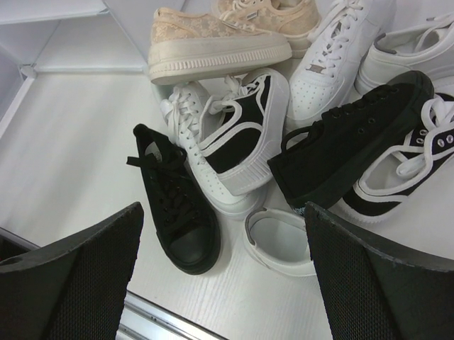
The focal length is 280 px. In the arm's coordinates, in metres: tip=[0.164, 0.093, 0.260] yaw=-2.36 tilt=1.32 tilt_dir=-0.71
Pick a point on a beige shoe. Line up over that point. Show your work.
Beige shoe: pixel (194, 47)
Where the gripper would land: (275, 256)
Gap right in the picture: about -0.065 m
Gap up in the picture: about 0.242 m
Picture right, in the arm's axes = (cos(yaw), sin(yaw)) = (cos(-2.36), sin(-2.36)) = (-0.710, -0.704)
Picture up, in the arm's axes = (-sin(yaw), cos(yaw)) = (0.704, -0.710)
Move = gap right * picture right + gap up * picture up = -0.065 * (-0.710, -0.704) + 0.242 * (0.704, -0.710) = (0.217, -0.126) m
Target = tip + move = (0.164, 0.093) + (0.217, -0.126) = (0.381, -0.033) m
Distance to move = sqrt(0.217^2 + (-0.126)^2) = 0.251 m
Lined up to begin with (within 0.02 m)? 0.251 >= 0.02, so no
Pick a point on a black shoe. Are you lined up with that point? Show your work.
Black shoe: pixel (185, 219)
Where the gripper would land: (275, 256)
Gap right in the picture: about -0.119 m
Gap up in the picture: about 0.056 m
Picture right, in the arm's axes = (cos(yaw), sin(yaw)) = (cos(-2.36), sin(-2.36)) = (-0.710, -0.704)
Picture up, in the arm's axes = (-sin(yaw), cos(yaw)) = (0.704, -0.710)
Move = gap right * picture right + gap up * picture up = -0.119 * (-0.710, -0.704) + 0.056 * (0.704, -0.710) = (0.124, 0.044) m
Target = tip + move = (0.164, 0.093) + (0.124, 0.044) = (0.288, 0.137) m
Distance to move = sqrt(0.124^2 + 0.044^2) = 0.132 m
Lined up (within 0.02 m)? 0.132 >= 0.02, so no
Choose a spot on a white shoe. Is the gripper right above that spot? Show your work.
White shoe: pixel (322, 81)
Where the gripper would land: (275, 256)
Gap right in the picture: about 0.085 m
Gap up in the picture: about 0.229 m
Picture right, in the arm's axes = (cos(yaw), sin(yaw)) = (cos(-2.36), sin(-2.36)) = (-0.710, -0.704)
Picture up, in the arm's axes = (-sin(yaw), cos(yaw)) = (0.704, -0.710)
Move = gap right * picture right + gap up * picture up = 0.085 * (-0.710, -0.704) + 0.229 * (0.704, -0.710) = (0.101, -0.222) m
Target = tip + move = (0.164, 0.093) + (0.101, -0.222) = (0.265, -0.129) m
Distance to move = sqrt(0.101^2 + (-0.222)^2) = 0.244 m
Lined up (within 0.02 m)? 0.244 >= 0.02, so no
